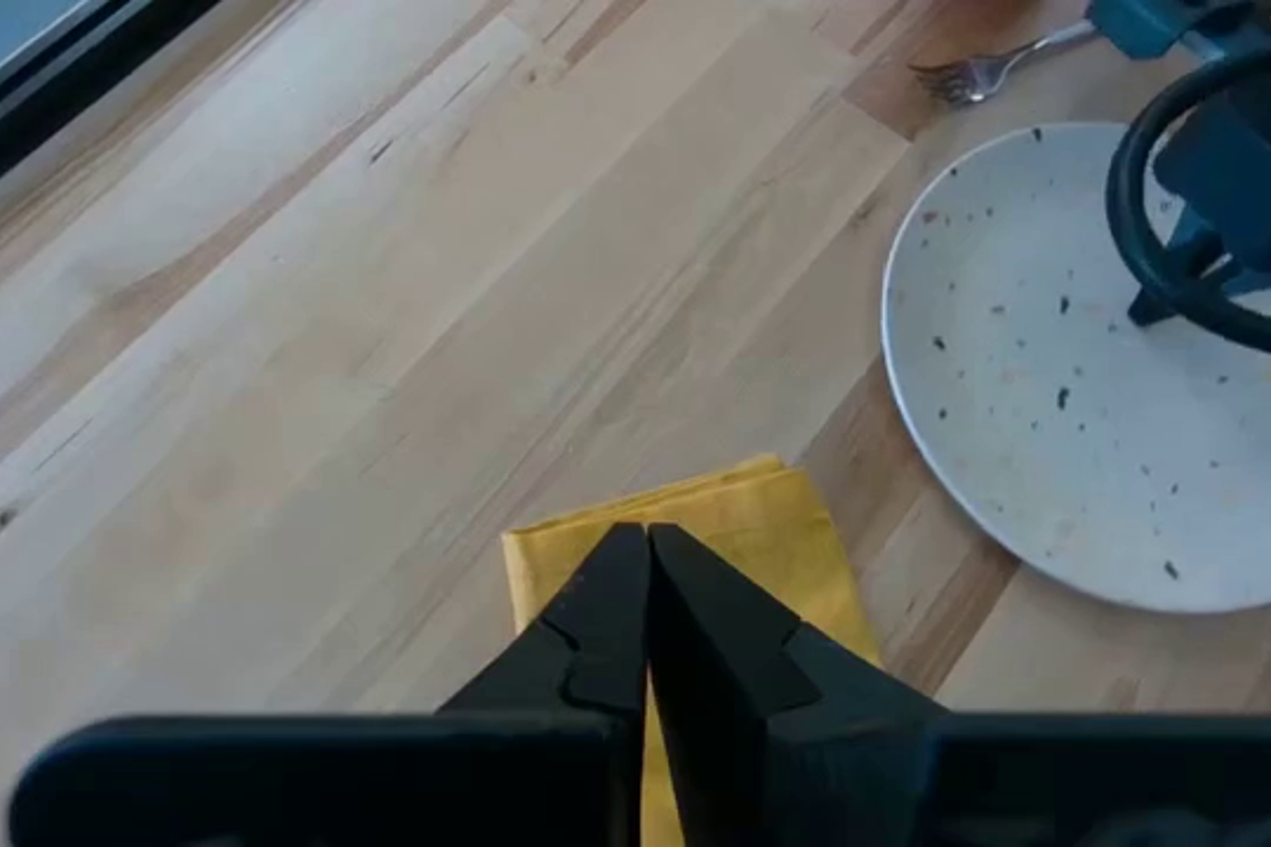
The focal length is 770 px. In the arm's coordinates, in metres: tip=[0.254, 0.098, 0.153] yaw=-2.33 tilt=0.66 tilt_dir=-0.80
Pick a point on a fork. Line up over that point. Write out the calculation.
Fork: at (963, 81)
Spot straight below the gripper: (605, 628)
Gap right in the image ≈ 0.163 m
Gap up in the image ≈ 0.239 m
Image right, in the arm's axes = (cos(yaw), sin(yaw)) = (cos(-2.33), sin(-2.33)) = (-0.688, -0.725)
Image up, in the arm's axes = (-sin(yaw), cos(yaw)) = (0.725, -0.688)
Move = gap right · image right + gap up · image up = 0.163 · (-0.688, -0.725) + 0.239 · (0.725, -0.688) = (0.061, -0.283) m
New position = tip + move = (0.254, 0.098) + (0.061, -0.283) = (0.315, -0.185) m
Distance to move = √(0.061² + (-0.283)²) = 0.289 m
Already lined up (within 0.02 m)? 0.289 ≥ 0.02, so no
